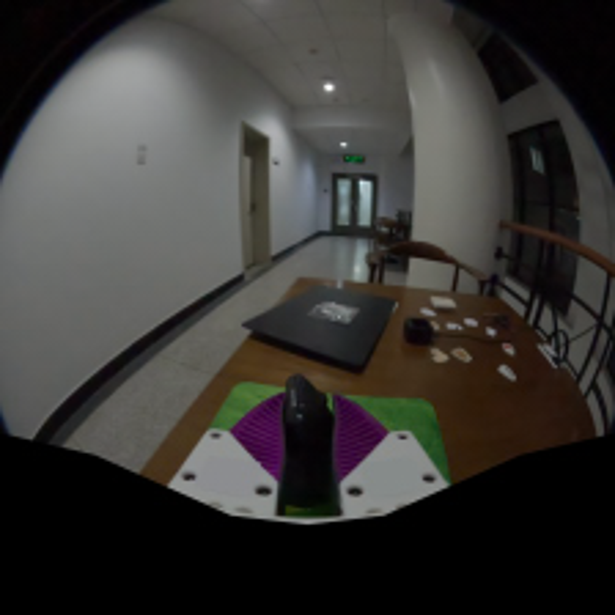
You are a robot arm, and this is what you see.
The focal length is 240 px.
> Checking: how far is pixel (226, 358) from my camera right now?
1.59 m
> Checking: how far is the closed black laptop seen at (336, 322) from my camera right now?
0.45 m
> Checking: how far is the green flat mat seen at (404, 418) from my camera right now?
0.24 m
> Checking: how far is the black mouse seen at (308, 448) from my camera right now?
0.12 m
